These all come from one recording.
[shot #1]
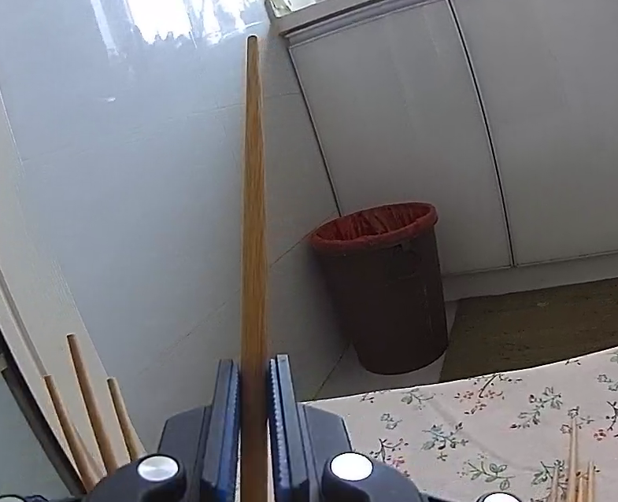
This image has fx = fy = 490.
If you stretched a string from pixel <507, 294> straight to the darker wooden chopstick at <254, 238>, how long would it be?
About 1.095 m apart.
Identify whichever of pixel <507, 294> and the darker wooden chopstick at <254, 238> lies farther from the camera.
Farther: pixel <507, 294>
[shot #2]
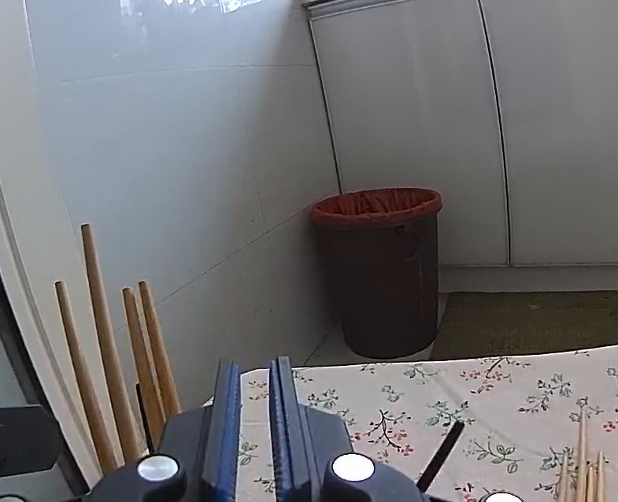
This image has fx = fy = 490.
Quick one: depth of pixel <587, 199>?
It's roughly 0.936 m from the lens.
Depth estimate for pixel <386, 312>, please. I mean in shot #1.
Estimated at 0.927 m.
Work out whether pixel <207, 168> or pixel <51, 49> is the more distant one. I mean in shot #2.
Pixel <207, 168> sits farther back.
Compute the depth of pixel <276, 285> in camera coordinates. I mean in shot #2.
Approximately 0.889 m.
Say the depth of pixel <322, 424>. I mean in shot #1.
It's 0.094 m away.
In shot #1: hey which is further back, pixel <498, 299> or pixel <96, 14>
I'd go with pixel <498, 299>.
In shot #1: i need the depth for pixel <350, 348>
1.120 m or so.
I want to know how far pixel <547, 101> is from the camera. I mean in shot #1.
The camera is 0.903 m from pixel <547, 101>.
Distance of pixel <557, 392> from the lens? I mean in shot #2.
Looks like 0.344 m.
